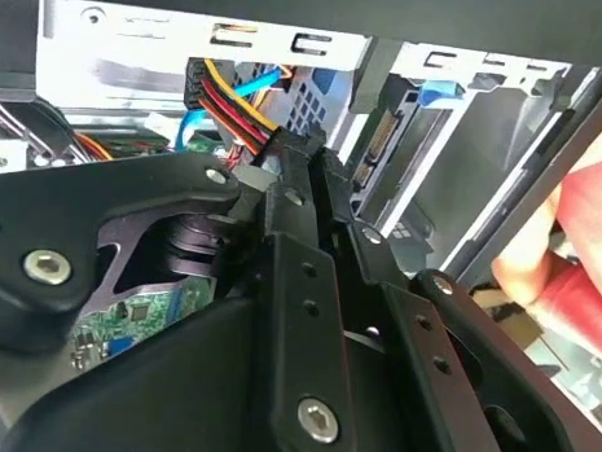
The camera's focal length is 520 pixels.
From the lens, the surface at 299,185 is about 0.13 m away.
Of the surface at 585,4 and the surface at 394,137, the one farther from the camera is the surface at 394,137.
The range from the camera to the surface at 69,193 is 0.09 m.
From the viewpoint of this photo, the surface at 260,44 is 0.13 m away.
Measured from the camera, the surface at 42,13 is 0.10 m away.
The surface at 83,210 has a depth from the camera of 0.08 m.
